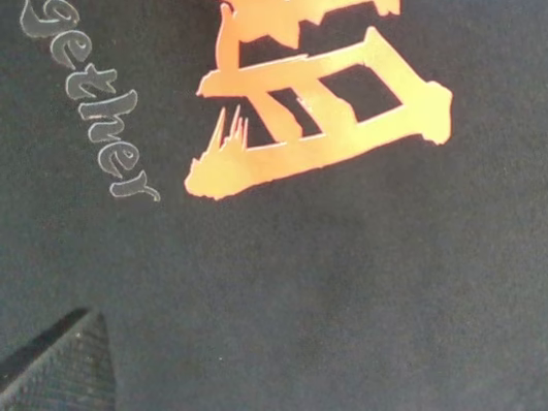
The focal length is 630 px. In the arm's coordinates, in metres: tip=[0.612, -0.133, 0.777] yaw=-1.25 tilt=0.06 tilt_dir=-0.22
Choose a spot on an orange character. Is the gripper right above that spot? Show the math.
Orange character: pixel (311, 113)
Going straight down, the gripper lands at: (326, 193)
Gap right in the image ≈ -0.005 m
Gap up in the image ≈ 0.024 m
Image right, in the arm's axes = (cos(yaw), sin(yaw)) = (cos(-1.25), sin(-1.25)) = (0.315, -0.949)
Image up, in the arm's axes = (-sin(yaw), cos(yaw)) = (0.949, 0.315)
Move = gap right × image right + gap up × image up = -0.005 × (0.315, -0.949) + 0.024 × (0.949, 0.315) = (0.021, 0.012) m
Goal = tip + move = (0.612, -0.133) + (0.021, 0.012) = (0.633, -0.121) m
Length of the move = √(0.021² + 0.012²) = 0.024 m
Lined up (within 0.02 m)? 0.024 ≥ 0.02, so no
